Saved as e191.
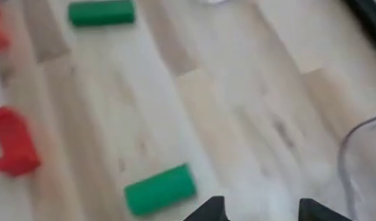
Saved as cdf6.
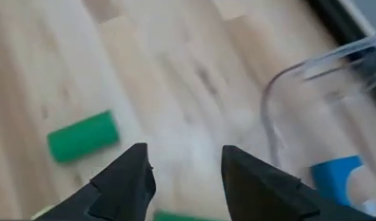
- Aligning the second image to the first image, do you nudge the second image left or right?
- right
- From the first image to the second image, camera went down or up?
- down
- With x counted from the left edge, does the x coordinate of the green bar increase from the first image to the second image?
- no
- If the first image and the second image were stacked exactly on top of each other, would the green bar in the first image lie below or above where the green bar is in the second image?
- below
